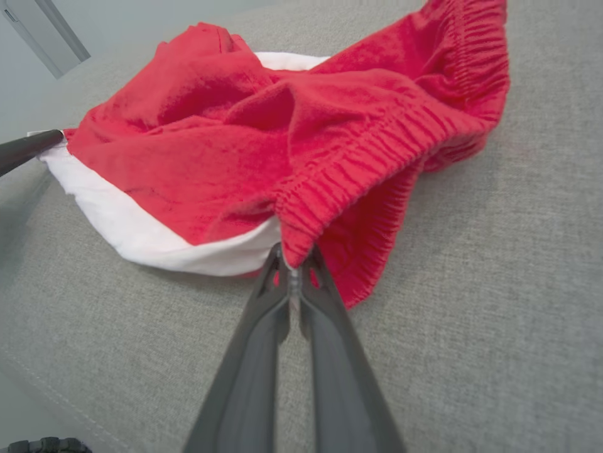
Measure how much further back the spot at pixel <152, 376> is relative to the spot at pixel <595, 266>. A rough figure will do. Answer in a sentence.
The spot at pixel <152, 376> sits 3 cm further back.
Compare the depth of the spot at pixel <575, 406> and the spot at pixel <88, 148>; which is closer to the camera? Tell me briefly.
Closer: the spot at pixel <575, 406>
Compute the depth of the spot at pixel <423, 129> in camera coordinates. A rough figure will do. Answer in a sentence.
Its depth is about 10 cm.
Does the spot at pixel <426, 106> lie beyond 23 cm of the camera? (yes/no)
no
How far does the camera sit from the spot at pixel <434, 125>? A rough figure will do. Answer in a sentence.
Its depth is about 10 cm.
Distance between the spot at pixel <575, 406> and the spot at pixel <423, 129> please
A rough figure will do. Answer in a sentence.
That's roughly 10 cm.
